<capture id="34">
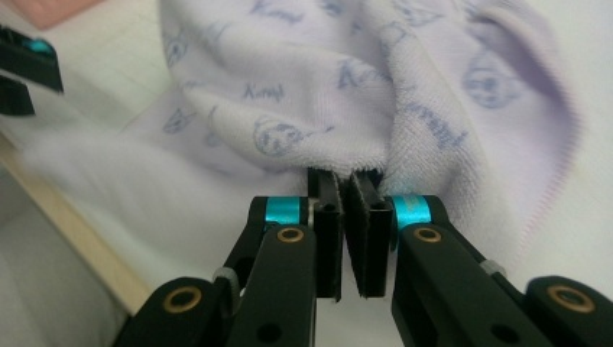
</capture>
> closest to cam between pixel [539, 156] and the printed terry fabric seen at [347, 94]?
printed terry fabric seen at [347, 94]
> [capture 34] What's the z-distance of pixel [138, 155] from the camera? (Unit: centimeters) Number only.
19.2
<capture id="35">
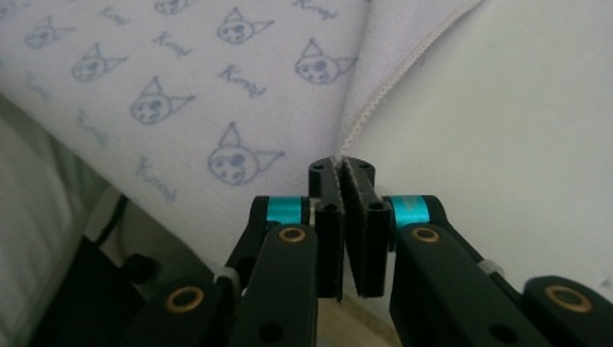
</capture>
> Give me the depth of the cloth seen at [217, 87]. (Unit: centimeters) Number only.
16.6
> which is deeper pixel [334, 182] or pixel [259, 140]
pixel [259, 140]
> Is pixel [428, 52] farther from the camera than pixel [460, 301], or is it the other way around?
pixel [428, 52]
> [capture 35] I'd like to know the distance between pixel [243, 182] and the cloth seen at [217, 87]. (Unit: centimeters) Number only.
5.5
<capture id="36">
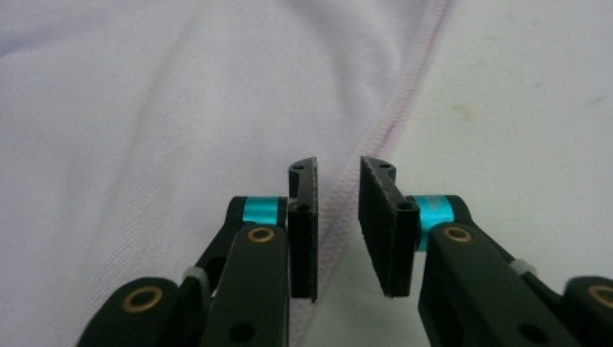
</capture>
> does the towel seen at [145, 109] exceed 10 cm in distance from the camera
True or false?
True.
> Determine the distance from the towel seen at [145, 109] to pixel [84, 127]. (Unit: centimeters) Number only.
3.4
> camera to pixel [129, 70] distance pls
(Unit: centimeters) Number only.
18.9
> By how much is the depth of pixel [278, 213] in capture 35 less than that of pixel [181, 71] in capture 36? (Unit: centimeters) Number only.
9.5
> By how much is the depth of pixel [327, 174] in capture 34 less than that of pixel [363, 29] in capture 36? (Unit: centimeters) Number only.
7.5
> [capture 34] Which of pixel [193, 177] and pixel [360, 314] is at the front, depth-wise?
pixel [360, 314]
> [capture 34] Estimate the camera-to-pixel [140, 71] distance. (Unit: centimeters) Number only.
27.2
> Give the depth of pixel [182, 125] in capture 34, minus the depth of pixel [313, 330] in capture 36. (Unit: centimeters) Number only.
10.7
